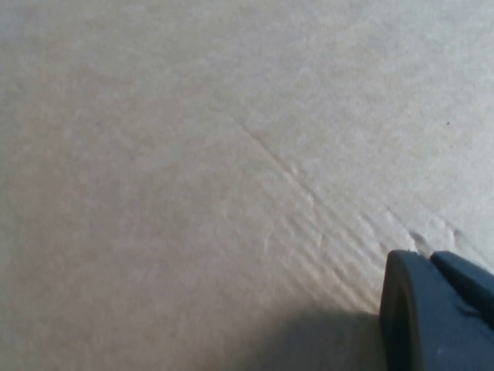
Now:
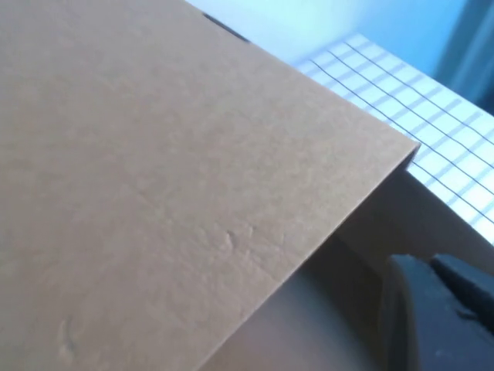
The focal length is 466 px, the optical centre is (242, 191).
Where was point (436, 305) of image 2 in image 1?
on the gripper
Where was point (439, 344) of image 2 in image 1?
on the gripper
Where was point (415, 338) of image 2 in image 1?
on the gripper
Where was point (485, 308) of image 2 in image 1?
on the gripper
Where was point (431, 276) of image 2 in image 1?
on the gripper
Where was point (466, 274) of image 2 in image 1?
on the gripper
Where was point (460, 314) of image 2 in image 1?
on the gripper
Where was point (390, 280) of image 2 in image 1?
on the gripper
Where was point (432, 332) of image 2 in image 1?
on the gripper
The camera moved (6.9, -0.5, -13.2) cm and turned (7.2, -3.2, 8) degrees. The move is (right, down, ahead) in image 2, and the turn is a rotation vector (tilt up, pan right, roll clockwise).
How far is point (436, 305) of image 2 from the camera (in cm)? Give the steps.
Match in image 1: it moves with the camera, so can't triangulate
Depth by eye ≈ 8.8 cm
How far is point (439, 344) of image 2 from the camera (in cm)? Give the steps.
Match in image 1: it moves with the camera, so can't triangulate
Depth by eye ≈ 7.5 cm
